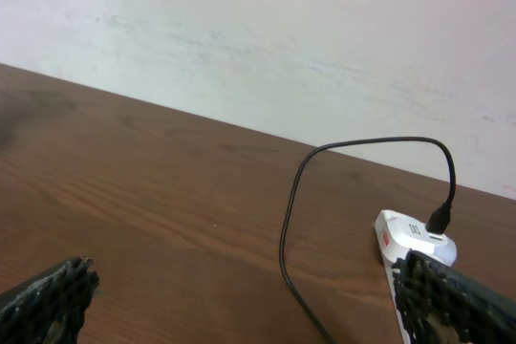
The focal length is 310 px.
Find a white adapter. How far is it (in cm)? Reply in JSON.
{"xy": [403, 234], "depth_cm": 32.2}
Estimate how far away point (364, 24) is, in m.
0.50
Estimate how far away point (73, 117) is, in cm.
55.0
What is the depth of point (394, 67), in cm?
51.8
